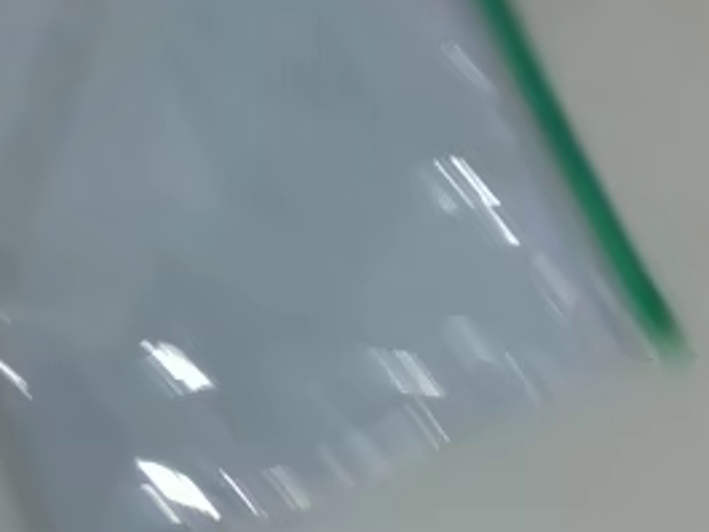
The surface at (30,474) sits 58.6cm from the camera.
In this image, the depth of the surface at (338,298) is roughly 59.2cm.
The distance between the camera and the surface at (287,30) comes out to 61.9cm.
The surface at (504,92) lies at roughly 60.5cm from the camera.
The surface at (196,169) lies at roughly 60.9cm from the camera.
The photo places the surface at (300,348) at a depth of 58.8cm.
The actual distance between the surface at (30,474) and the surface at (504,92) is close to 22.3cm.
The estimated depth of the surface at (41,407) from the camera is 59.2cm.
